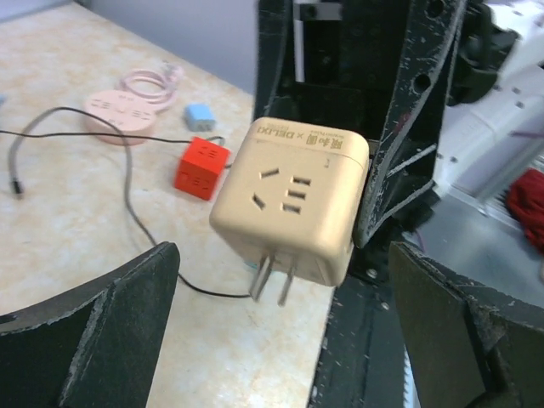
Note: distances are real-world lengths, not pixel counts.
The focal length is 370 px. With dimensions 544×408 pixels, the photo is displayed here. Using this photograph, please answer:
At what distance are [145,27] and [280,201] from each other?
2.832ft

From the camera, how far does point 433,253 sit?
25.42 inches

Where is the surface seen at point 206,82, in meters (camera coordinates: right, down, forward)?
(-0.135, -0.252, 0.768)

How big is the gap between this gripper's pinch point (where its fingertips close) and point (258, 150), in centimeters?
4.5

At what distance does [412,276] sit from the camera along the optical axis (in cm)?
12.1

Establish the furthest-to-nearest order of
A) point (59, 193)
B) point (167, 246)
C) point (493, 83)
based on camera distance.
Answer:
point (59, 193) > point (493, 83) > point (167, 246)

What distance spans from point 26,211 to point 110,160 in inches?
5.27

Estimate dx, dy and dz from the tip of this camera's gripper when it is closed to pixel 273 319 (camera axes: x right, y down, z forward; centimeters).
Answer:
(-0.3, 12.5, 30.9)

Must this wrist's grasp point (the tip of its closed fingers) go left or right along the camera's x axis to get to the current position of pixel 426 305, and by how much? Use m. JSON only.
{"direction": "right", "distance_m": 0.042}

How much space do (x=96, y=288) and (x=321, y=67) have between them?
18.2cm

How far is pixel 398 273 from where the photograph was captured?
0.445 ft

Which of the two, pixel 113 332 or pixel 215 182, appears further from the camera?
pixel 215 182

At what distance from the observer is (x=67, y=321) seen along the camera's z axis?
0.075 m

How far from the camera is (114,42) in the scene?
2.452 ft

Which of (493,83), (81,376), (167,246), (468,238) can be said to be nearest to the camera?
(81,376)

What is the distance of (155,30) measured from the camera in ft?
2.773

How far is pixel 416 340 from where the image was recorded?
0.385 feet

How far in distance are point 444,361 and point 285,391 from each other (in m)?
0.350

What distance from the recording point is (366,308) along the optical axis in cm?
51.7

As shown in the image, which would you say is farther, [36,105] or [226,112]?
[226,112]

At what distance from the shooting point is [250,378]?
0.401 metres

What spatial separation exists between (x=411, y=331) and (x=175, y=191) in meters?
0.463

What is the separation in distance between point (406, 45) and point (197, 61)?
2.542 ft

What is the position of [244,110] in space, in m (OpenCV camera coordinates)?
(-0.056, -0.192, 0.752)

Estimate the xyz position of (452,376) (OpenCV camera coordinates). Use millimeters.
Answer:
(47, 45, 93)

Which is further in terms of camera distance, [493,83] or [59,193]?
[59,193]

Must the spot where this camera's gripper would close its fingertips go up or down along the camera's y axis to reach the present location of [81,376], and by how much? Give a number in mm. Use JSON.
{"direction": "down", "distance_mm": 18}
